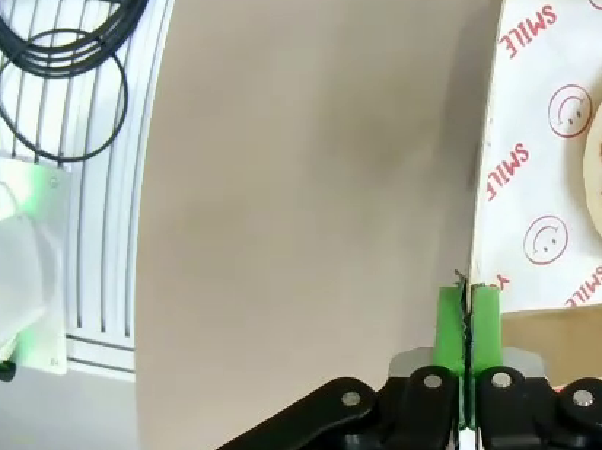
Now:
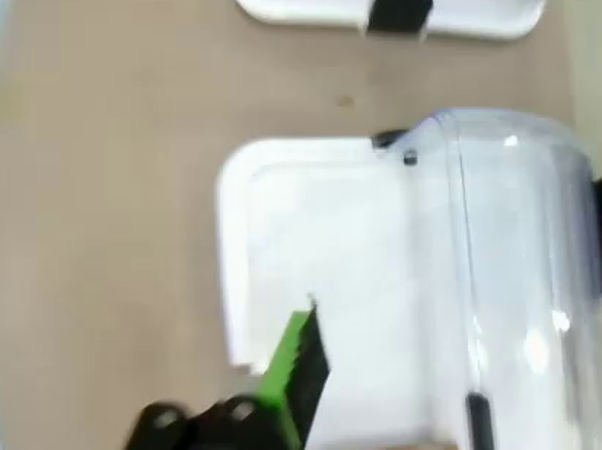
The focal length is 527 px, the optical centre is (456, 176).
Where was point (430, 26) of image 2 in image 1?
out of view
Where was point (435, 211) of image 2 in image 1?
out of view
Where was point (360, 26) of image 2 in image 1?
out of view
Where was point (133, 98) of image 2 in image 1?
out of view
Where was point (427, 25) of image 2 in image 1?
out of view
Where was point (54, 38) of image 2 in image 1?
out of view
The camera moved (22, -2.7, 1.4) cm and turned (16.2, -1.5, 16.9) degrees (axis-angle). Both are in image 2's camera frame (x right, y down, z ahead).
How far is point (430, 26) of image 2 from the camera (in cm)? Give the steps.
Match in image 1: out of view, so can't triangulate
Depth by eye: about 47.6 cm
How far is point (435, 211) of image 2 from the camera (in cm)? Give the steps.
Match in image 1: out of view, so can't triangulate
Depth by eye: about 46.8 cm
